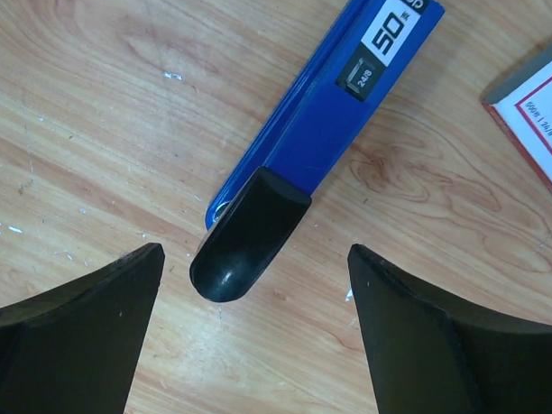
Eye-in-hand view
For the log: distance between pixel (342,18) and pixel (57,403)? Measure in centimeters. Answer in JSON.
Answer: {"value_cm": 16}
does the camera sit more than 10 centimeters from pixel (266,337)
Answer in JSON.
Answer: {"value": true}
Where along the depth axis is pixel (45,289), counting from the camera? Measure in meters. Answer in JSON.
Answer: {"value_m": 0.25}
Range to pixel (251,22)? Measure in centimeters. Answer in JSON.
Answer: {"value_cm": 16}
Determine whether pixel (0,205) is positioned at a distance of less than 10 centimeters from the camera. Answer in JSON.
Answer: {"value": false}
